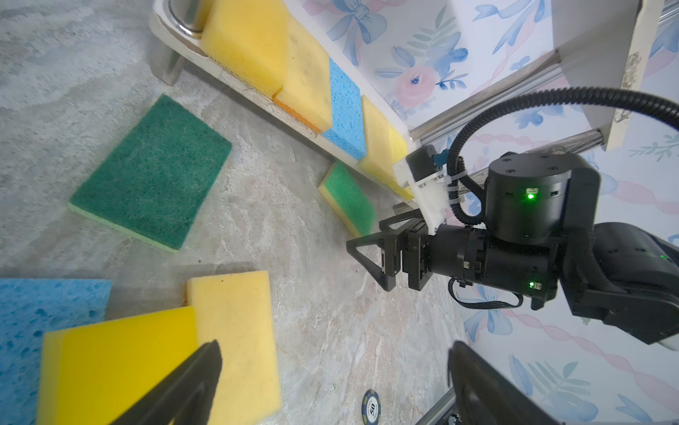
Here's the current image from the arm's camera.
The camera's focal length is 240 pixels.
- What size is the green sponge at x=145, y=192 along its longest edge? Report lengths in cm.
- That's around 11.6 cm.
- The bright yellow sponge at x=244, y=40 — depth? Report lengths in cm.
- I'd say 20.0 cm.
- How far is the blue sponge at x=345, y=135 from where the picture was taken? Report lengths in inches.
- Approximately 12.1 in.
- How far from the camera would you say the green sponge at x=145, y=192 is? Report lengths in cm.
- Close to 18.3 cm.
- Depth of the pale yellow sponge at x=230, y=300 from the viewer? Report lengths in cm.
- The depth is 20.8 cm.
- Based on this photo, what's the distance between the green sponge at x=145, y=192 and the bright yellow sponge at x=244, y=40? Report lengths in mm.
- Approximately 141 mm.
